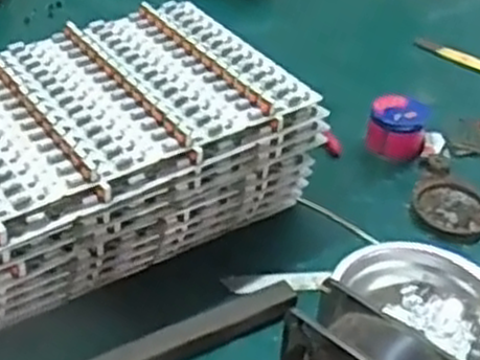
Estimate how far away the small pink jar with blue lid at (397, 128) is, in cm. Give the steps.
Edges: (402, 95), (391, 161)
Physical size ≈ 6.4 cm
Size in the image = √((402 - 391)² + (161 - 95)²) = 67 px
Focal length ≈ 800 px
Depth = focal length × physical size / size in the image = 800 × 6.4 / 67 = 76.4 cm
